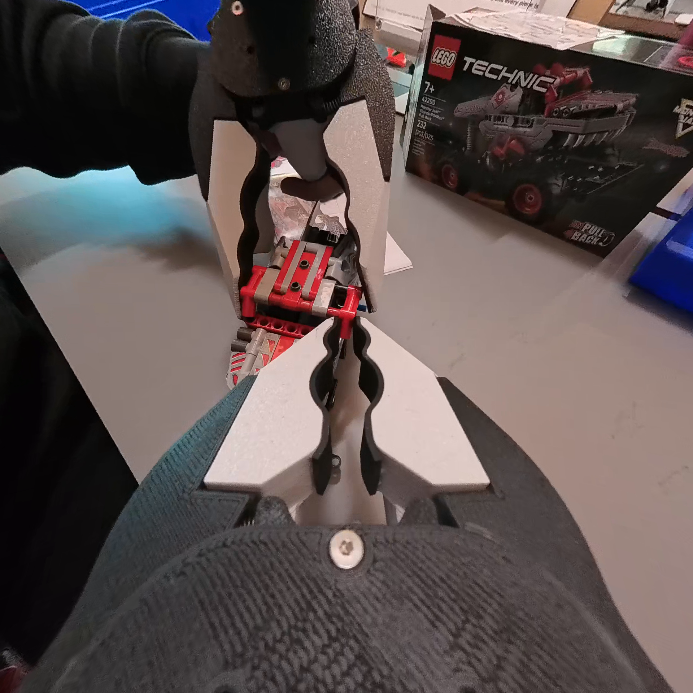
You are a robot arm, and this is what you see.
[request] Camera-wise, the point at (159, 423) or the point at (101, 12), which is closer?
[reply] the point at (159, 423)
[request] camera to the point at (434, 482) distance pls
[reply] 0.064 metres, roughly.
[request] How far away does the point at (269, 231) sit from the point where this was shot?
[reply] Somewhere near 0.201 metres.
